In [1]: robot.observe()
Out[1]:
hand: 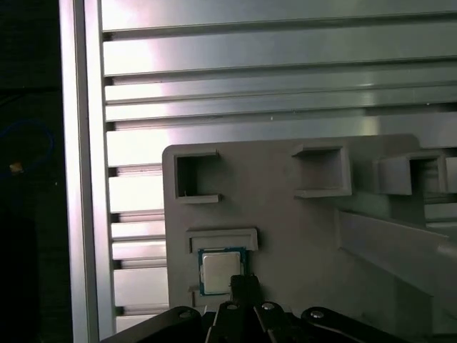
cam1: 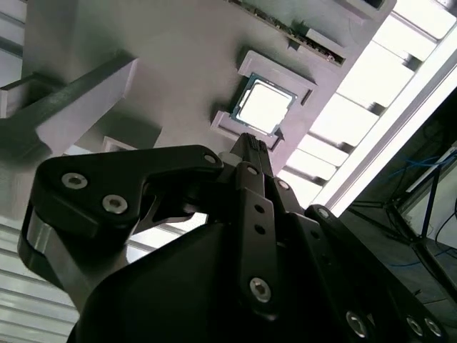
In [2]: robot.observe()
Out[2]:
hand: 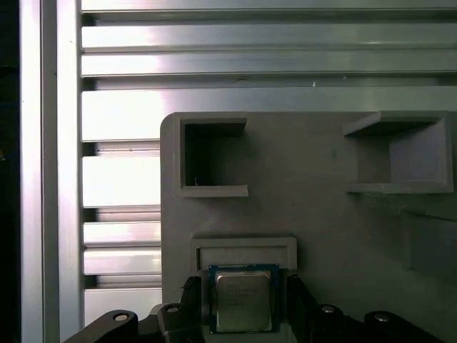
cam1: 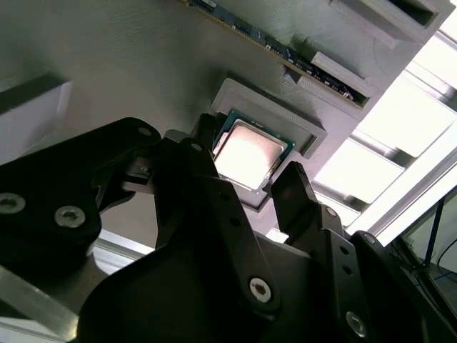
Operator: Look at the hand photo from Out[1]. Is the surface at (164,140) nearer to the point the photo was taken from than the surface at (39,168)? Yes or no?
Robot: yes
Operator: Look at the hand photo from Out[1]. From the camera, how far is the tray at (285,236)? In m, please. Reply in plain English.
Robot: Around 0.235 m.
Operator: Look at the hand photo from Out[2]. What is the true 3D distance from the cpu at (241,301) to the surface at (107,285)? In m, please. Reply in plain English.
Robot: Around 0.083 m.
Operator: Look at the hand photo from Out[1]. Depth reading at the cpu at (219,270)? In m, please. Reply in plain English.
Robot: Somewhere near 0.221 m.
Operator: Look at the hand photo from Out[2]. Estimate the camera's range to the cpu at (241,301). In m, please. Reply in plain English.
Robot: About 0.149 m from the camera.
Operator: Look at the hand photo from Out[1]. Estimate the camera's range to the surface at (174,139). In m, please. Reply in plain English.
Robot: I'd estimate 0.245 m.
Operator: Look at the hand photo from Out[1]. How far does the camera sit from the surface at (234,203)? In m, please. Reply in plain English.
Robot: It's roughly 0.236 m from the lens.
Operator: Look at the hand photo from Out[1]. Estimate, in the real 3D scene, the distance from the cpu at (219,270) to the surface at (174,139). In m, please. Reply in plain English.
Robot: About 0.116 m, straight-line.
